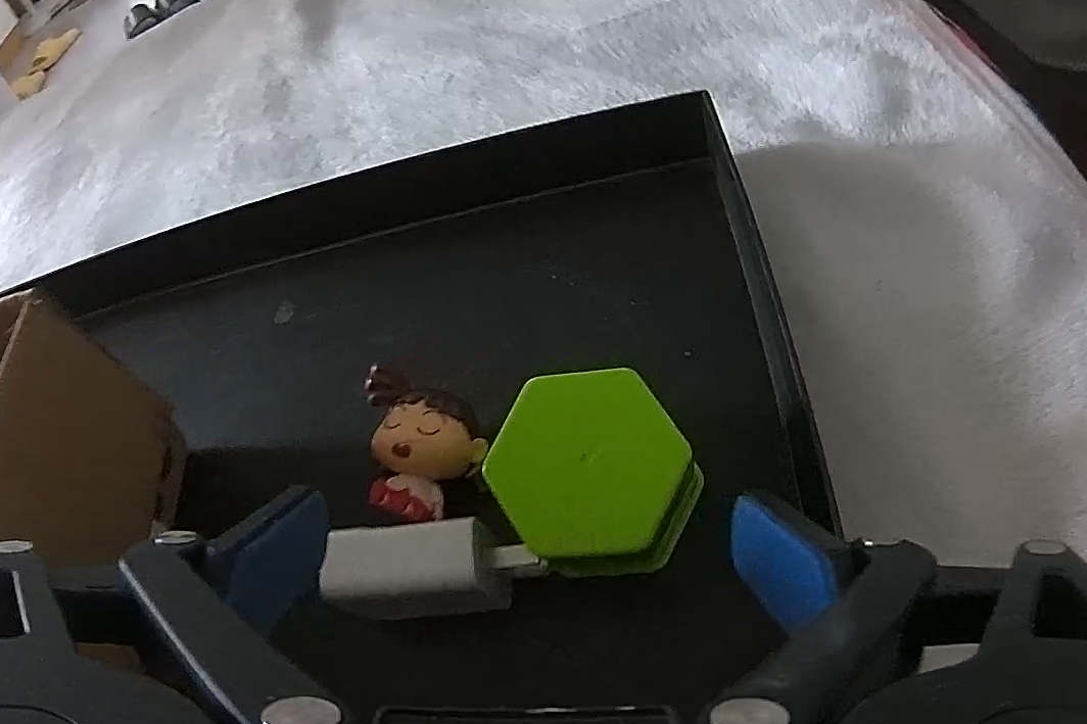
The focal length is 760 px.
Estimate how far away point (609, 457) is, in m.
0.183
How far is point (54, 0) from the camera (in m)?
2.664
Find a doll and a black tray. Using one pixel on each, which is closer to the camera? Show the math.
Doll: at (430, 441), depth ~ 22.8 cm
Black tray: at (583, 243), depth ~ 29.3 cm
Comparison: 22.8 < 29.3
Closer to the camera: doll
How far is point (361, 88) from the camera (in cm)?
43.6
